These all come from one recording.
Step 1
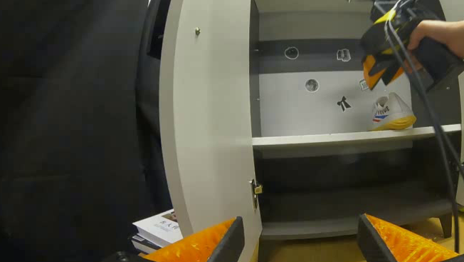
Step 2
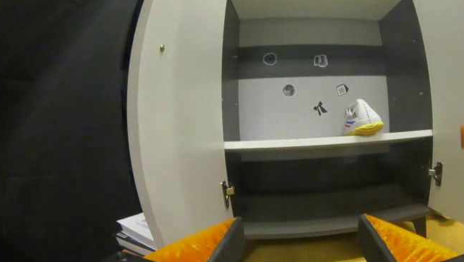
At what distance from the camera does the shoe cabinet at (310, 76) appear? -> The distance between the lens and the shoe cabinet at (310, 76) is 64.3 cm.
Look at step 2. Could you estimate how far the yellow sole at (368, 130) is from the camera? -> The distance from the camera to the yellow sole at (368, 130) is 35.8 cm.
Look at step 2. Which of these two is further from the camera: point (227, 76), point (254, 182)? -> Checking point (227, 76) against point (254, 182), the farther from the camera turns out to be point (254, 182).
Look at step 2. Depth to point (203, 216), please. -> The distance between the lens and point (203, 216) is 30.3 cm.
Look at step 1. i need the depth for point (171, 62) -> The range from the camera to point (171, 62) is 16.2 cm.
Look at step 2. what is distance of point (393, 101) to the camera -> Point (393, 101) sits 54.7 cm from the camera.
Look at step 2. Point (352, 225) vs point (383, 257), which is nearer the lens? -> In the comparison between point (352, 225) and point (383, 257), the closer to the camera is point (383, 257).
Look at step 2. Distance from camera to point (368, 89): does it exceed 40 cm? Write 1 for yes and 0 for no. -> 1
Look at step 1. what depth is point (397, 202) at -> Point (397, 202) has a depth from the camera of 37.9 cm.
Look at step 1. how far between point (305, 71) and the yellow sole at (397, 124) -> A straight line from point (305, 71) to the yellow sole at (397, 124) would be 36.6 cm long.
